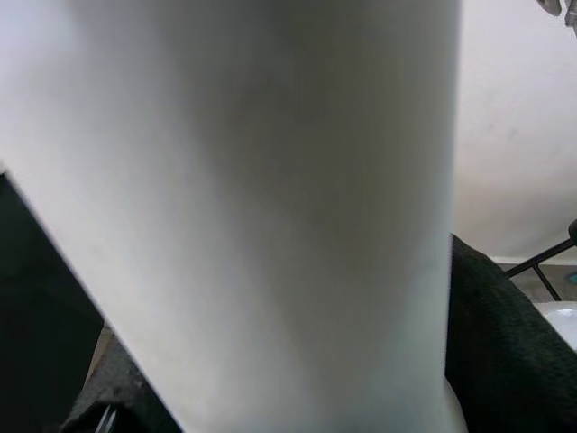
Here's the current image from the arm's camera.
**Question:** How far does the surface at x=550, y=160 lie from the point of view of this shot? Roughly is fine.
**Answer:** 775 millimeters

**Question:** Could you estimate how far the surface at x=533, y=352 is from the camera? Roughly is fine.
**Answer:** 56 millimeters

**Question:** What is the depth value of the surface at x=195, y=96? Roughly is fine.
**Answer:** 48 millimeters

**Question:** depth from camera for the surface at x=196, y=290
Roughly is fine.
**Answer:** 58 millimeters

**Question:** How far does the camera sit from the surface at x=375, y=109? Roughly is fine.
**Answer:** 53 millimeters

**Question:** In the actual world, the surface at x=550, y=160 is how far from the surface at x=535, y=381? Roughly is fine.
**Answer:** 891 millimeters

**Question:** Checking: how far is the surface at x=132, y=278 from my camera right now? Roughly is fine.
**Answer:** 60 millimeters

